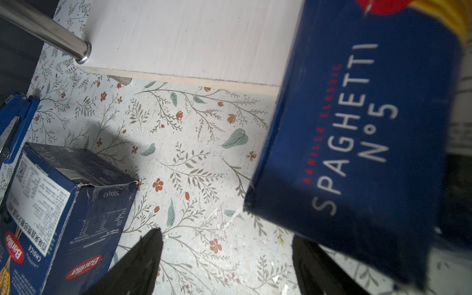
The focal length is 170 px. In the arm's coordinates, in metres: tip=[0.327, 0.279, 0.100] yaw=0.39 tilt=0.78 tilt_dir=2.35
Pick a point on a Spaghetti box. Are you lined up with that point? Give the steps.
Spaghetti box: at (67, 200)
Spot straight below the gripper: (255, 214)
Gap right in the image ≈ -0.181 m
Gap up in the image ≈ 0.015 m
Image right, in the arm's axes = (cos(yaw), sin(yaw)) = (cos(0.39), sin(0.39)) = (0.925, 0.380)
Image up, in the arm's axes = (-sin(yaw), cos(yaw)) = (-0.380, 0.925)
Move = gap right · image right + gap up · image up = -0.181 · (0.925, 0.380) + 0.015 · (-0.380, 0.925) = (-0.173, -0.055) m
Target = tip + move = (0.327, 0.279) + (-0.173, -0.055) = (0.154, 0.224) m
Distance to move = √((-0.173)² + (-0.055)²) = 0.182 m
Lined up (within 0.02 m)? 0.182 ≥ 0.02, so no
